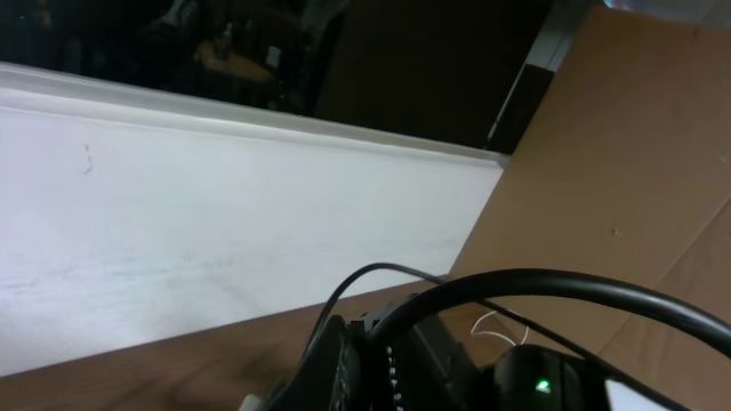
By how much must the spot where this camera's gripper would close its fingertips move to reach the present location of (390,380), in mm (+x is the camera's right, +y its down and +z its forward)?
(5, 2, -20)

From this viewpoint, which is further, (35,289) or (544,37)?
(544,37)

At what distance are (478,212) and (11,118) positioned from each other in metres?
0.944

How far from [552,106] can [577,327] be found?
0.524 meters

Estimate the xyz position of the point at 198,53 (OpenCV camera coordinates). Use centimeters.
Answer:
(-23.4, -21.1, 50.7)

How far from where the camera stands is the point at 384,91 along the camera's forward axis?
72.6 centimetres

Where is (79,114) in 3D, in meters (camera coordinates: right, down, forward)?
(-0.288, -0.091, 0.366)

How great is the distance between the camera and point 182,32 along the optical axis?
1.591 ft

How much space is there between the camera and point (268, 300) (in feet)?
2.263

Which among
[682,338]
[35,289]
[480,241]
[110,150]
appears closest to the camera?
[110,150]

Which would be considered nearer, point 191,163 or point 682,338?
point 191,163

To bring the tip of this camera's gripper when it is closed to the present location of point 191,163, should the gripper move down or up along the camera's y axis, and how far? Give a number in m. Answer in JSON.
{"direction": "up", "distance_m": 0.086}

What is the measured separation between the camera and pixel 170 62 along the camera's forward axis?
49.2cm

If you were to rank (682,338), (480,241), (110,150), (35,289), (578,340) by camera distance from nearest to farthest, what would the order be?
1. (110,150)
2. (35,289)
3. (682,338)
4. (578,340)
5. (480,241)

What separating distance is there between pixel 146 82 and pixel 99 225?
19.4cm

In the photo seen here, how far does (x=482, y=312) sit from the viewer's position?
3.339ft

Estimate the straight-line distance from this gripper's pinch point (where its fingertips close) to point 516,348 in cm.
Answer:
21.0

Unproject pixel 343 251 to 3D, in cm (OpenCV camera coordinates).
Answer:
(-5.1, 9.2, 75.0)

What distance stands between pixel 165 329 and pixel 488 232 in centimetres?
79.7

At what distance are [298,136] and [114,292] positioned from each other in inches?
12.79

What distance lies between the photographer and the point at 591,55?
0.820 metres

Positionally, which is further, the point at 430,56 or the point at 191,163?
the point at 430,56

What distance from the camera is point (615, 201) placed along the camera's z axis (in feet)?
2.611

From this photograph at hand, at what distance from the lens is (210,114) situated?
0.455 meters

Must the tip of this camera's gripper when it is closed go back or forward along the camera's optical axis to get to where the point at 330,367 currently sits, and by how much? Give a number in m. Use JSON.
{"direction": "back", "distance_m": 0.027}

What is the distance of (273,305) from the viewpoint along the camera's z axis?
2.321ft

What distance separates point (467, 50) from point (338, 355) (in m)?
0.848
